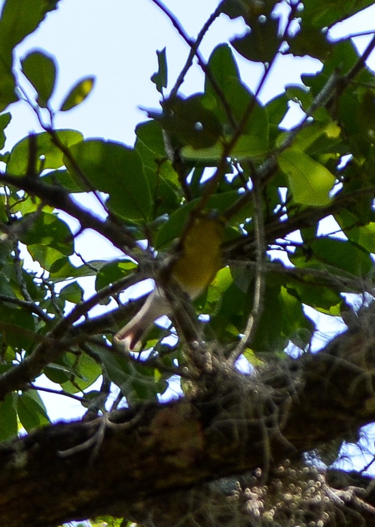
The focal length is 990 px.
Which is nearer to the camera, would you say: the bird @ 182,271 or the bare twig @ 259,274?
bare twig
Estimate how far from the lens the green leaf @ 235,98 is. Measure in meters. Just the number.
0.700
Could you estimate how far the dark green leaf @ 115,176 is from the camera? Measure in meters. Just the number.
0.718
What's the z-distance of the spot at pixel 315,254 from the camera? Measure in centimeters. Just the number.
82.1
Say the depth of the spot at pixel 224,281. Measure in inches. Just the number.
34.3
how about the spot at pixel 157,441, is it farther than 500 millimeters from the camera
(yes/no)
yes
